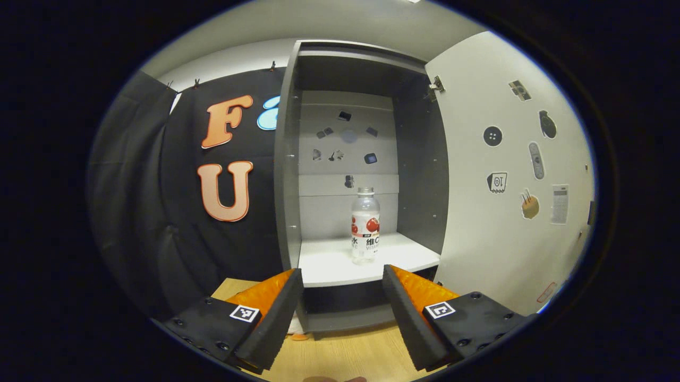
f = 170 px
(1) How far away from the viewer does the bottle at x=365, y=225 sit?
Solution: About 35.9 centimetres
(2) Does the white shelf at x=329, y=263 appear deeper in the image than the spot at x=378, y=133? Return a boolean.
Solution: False
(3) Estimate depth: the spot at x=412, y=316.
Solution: About 6.6 centimetres
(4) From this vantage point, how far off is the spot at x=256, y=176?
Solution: About 70.2 centimetres
